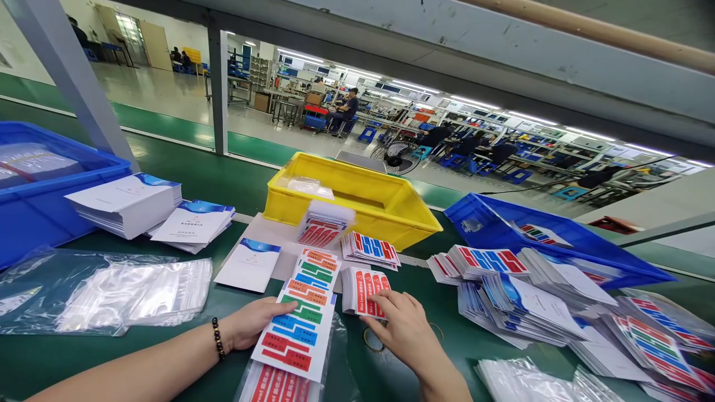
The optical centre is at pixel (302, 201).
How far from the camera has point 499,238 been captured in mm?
619

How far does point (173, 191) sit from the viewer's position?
38.8cm

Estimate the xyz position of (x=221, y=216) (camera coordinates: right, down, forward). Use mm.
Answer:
(-188, 45, 411)

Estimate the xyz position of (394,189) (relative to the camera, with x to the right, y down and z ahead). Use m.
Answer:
(0.378, -0.067, 0.725)

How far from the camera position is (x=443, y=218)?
0.87 metres

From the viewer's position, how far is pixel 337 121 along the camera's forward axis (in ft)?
15.69

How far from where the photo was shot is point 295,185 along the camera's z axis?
706 millimetres

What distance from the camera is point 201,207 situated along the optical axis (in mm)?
420

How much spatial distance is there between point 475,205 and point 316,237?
0.75 metres

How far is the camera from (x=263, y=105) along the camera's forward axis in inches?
186.63

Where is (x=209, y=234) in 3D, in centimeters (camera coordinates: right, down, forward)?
(-19.2, 9.0, 36.5)

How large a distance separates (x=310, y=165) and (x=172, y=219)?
1.716ft

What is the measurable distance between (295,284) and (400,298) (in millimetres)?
184

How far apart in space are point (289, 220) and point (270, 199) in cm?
11.4

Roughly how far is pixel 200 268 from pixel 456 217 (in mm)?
1019

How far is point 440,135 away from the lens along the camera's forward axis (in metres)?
4.41

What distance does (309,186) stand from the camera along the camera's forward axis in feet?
2.29

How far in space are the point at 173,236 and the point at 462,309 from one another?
69.9 centimetres
